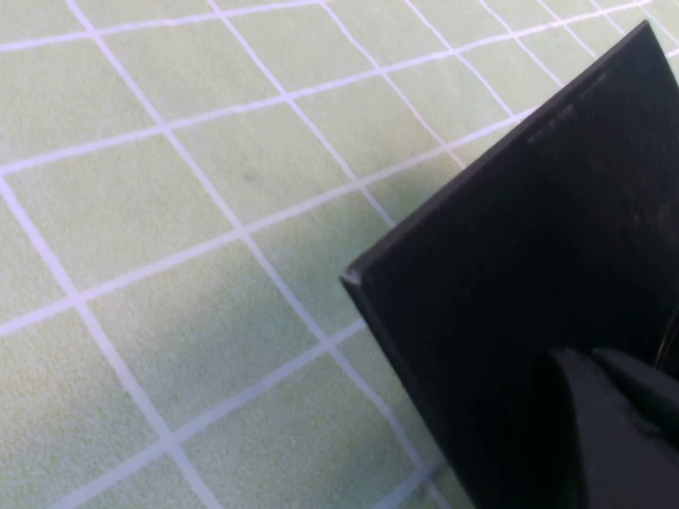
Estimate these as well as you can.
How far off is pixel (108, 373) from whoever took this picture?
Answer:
The camera is 143mm from pixel (108, 373).
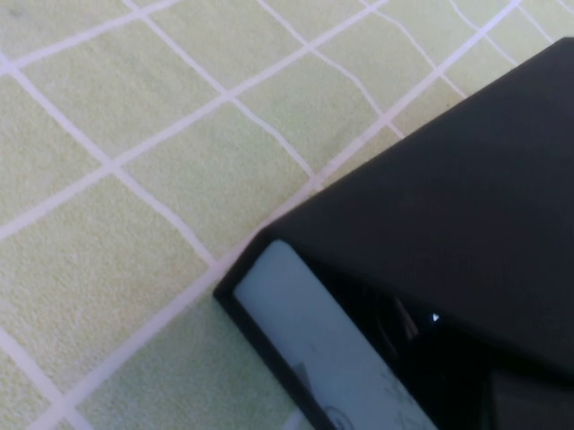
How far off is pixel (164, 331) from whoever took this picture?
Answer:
The camera is 129mm from pixel (164, 331).
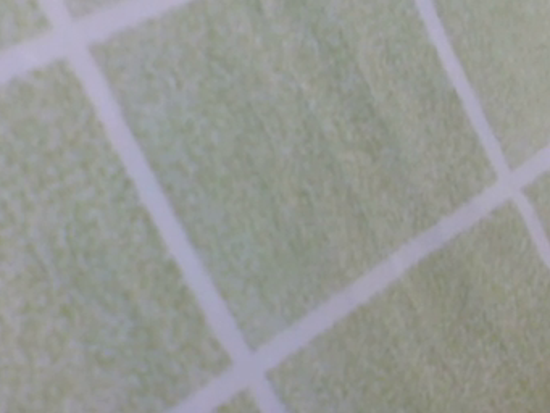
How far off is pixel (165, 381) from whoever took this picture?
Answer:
The camera is 100mm from pixel (165, 381).
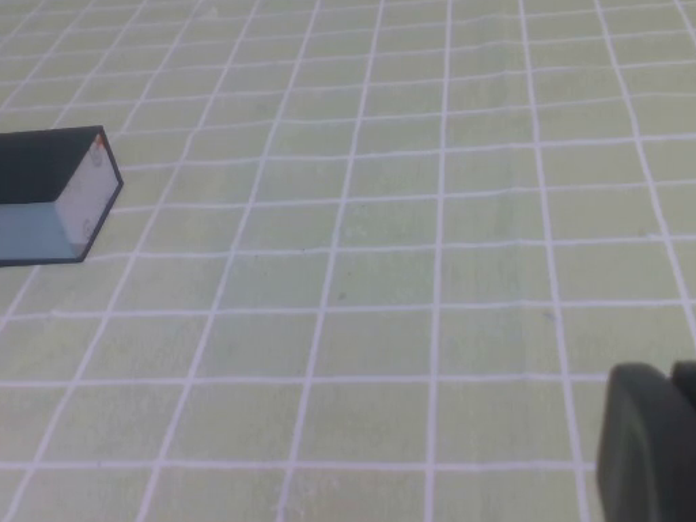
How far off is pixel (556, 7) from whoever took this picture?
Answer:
The camera is 540mm from pixel (556, 7).
